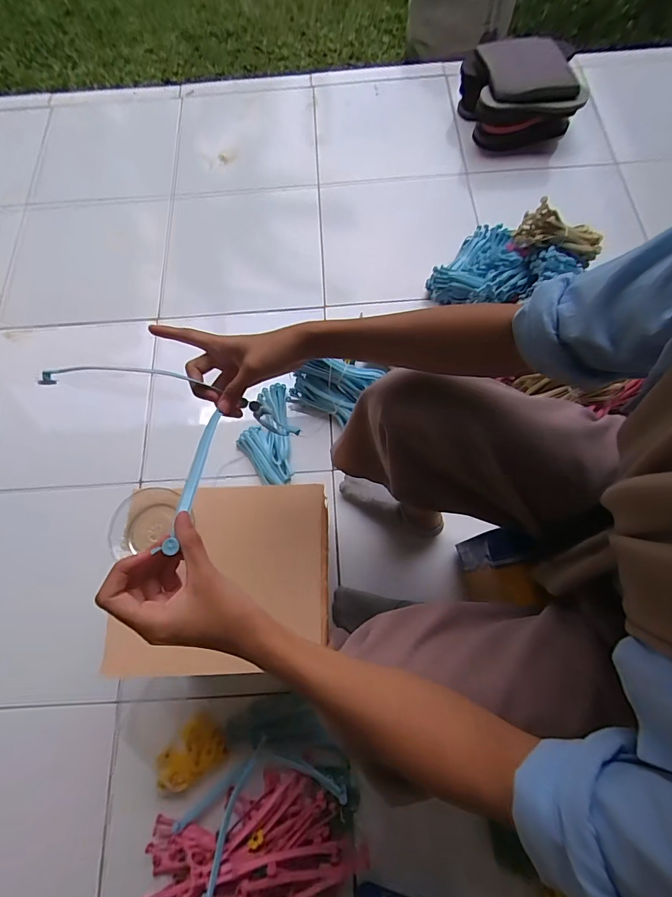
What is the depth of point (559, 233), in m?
0.77
